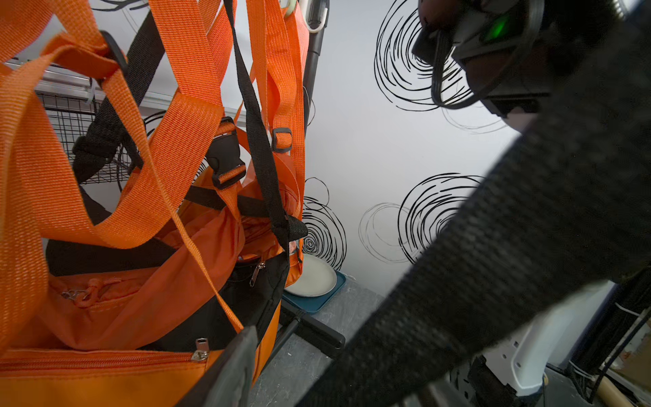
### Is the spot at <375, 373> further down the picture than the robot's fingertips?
yes

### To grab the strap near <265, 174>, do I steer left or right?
left

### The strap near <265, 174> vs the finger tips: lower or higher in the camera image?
higher

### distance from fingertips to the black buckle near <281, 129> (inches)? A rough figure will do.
approximately 10 inches

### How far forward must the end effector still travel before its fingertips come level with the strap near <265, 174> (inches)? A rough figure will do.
approximately 6 inches

